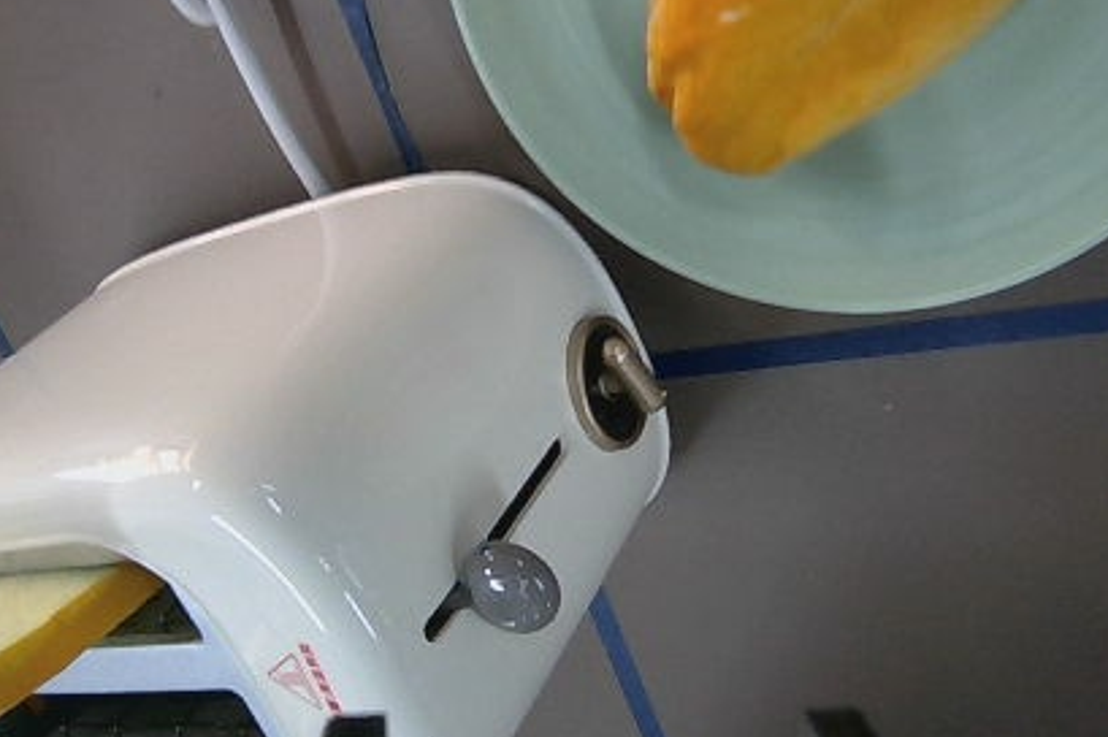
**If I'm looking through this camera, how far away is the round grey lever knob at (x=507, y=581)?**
28.6 centimetres

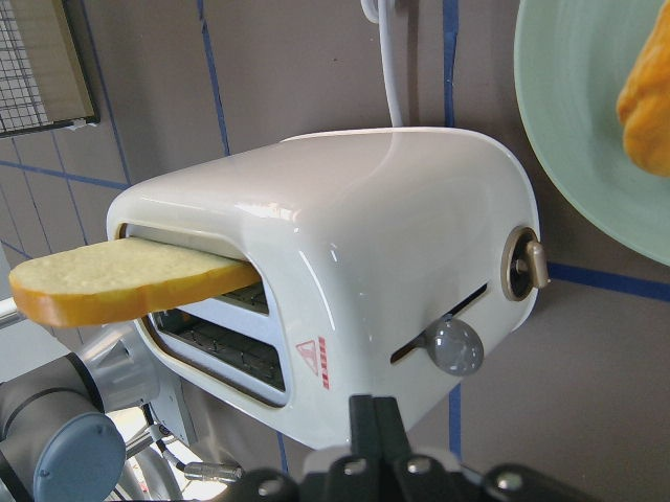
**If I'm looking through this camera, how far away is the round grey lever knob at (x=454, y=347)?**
18.1 centimetres

